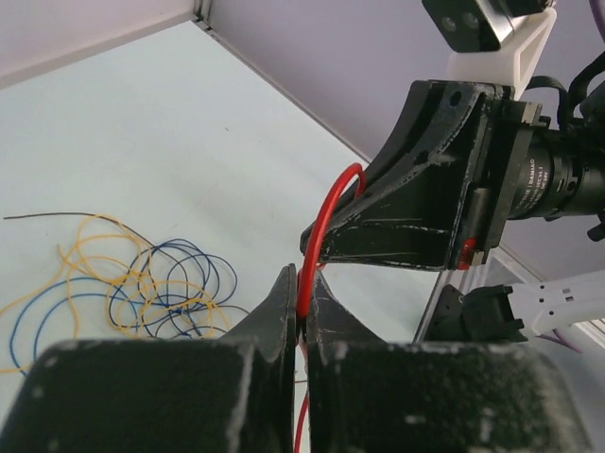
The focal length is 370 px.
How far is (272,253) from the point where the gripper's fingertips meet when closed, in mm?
418

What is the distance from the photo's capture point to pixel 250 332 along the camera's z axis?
8.1 cm

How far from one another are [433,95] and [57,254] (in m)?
0.450

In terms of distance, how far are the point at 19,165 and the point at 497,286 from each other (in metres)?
0.661

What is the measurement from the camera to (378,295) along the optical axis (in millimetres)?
608

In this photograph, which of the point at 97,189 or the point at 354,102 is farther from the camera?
the point at 354,102

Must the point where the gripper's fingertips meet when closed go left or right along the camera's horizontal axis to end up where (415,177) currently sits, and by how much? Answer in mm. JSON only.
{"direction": "right", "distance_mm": 60}

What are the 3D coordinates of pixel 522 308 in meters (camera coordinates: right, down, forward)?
(0.286, 0.104, 0.484)

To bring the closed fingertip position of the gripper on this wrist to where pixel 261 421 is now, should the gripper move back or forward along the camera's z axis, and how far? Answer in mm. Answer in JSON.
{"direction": "back", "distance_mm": 101}

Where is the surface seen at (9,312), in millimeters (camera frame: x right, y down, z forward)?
(-318, 90, 393)

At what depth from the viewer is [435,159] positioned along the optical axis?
0.626ft

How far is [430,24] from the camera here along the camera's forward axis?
618mm

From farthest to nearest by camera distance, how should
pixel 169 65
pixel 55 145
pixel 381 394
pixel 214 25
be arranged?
pixel 214 25
pixel 169 65
pixel 55 145
pixel 381 394

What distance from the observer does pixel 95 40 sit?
0.620 metres

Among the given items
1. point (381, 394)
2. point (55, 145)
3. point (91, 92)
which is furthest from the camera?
point (91, 92)

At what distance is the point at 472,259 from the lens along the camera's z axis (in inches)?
8.25

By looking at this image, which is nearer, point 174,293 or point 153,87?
point 174,293

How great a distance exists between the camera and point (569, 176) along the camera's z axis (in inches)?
8.43

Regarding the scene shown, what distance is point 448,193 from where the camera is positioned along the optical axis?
0.198 m

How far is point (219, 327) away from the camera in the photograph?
47.6cm

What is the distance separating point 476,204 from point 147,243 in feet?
1.390

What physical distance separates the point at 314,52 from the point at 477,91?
0.646 meters

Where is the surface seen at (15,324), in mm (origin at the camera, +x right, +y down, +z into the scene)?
(-309, 101, 389)

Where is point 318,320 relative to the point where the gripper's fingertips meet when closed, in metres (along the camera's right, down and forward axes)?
(0.005, 0.004, -0.060)

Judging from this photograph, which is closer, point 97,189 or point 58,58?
point 97,189

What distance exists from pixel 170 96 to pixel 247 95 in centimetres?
14.7

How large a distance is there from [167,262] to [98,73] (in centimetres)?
35.2
